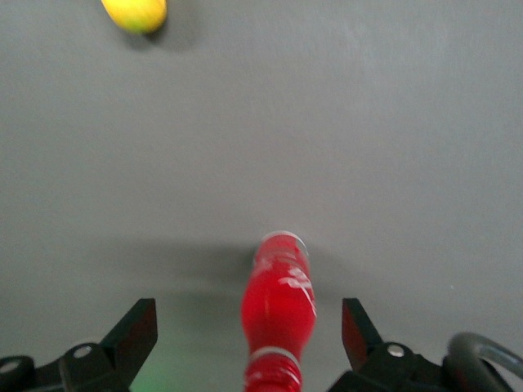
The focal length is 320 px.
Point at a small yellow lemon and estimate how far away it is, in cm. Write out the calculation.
Pixel: (140, 16)
Edge pixels: (110, 16), (165, 16)
Span in pixels = 165 - 110 = 55 px
Physical span ≈ 4.2 cm
Depth = focal length * physical span / span in pixels = 320 * 4.2 / 55 = 24.4 cm
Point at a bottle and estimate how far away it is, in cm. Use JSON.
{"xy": [279, 308], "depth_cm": 17.5}
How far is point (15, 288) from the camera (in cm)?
34.4
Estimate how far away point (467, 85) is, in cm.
28.0
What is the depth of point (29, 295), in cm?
34.6
